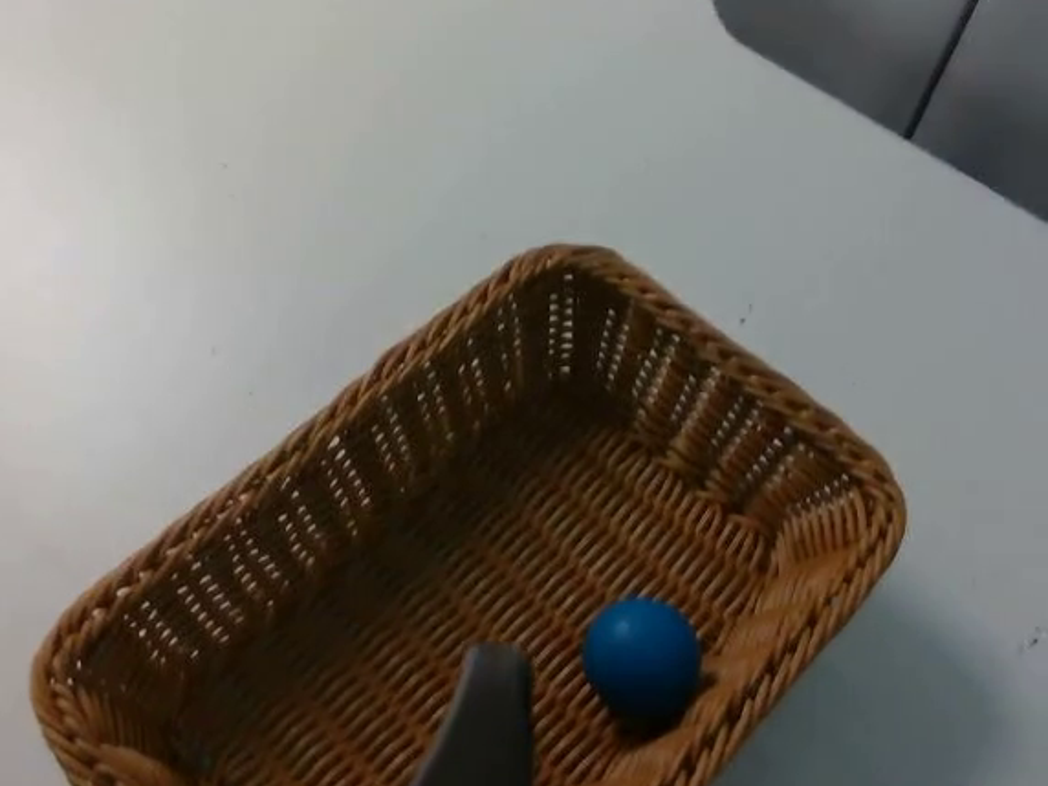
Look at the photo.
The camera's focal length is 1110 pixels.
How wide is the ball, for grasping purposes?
0.044 m
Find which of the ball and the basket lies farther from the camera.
The basket
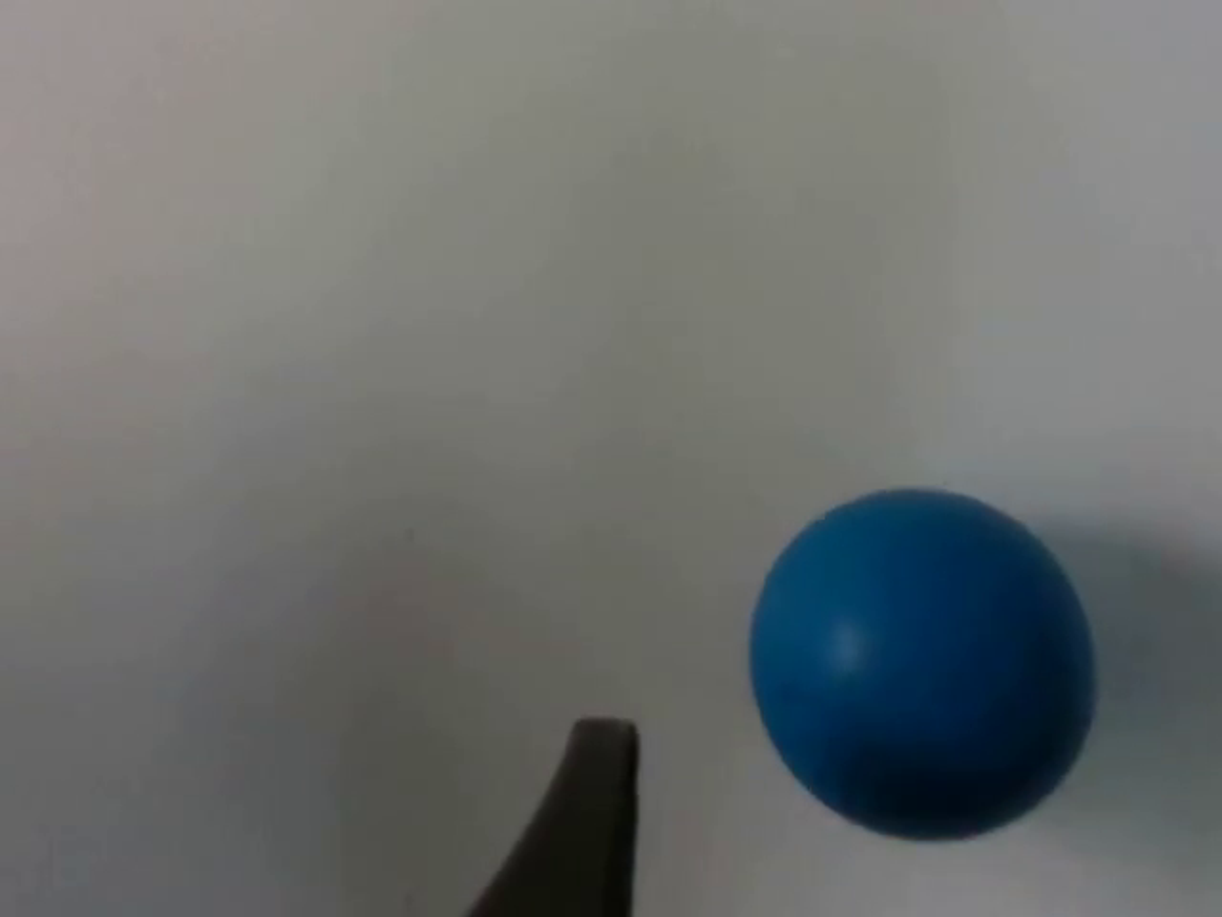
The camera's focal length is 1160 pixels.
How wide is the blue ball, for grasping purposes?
0.042 m
